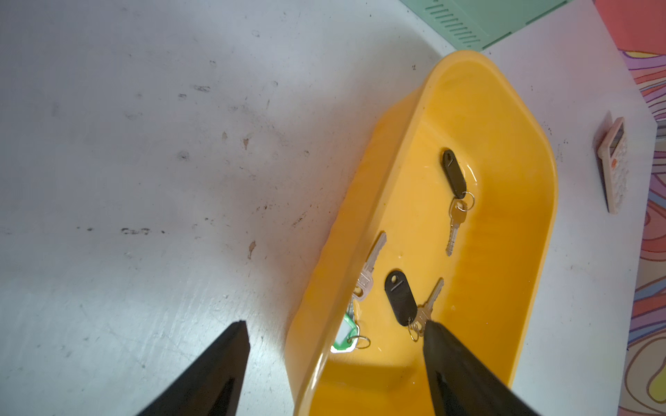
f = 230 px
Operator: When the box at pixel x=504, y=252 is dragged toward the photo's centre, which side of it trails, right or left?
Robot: right
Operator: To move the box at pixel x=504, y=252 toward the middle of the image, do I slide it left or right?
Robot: left
